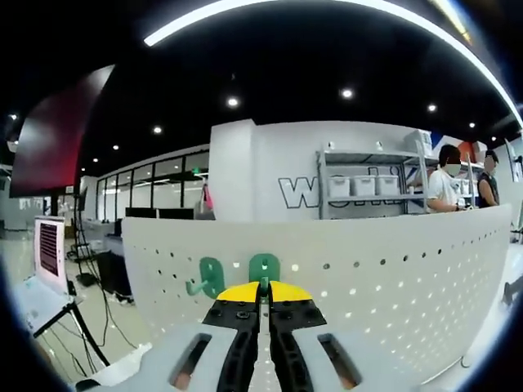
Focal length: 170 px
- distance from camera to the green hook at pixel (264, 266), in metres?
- It's about 0.13 metres away.
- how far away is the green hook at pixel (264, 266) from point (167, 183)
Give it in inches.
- Straight line: 165 inches.
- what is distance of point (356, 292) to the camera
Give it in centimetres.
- 12 centimetres from the camera.
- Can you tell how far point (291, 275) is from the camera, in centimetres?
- Estimated at 13 centimetres.
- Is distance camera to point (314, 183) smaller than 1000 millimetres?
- no
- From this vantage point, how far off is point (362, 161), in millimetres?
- 2125 millimetres or so.
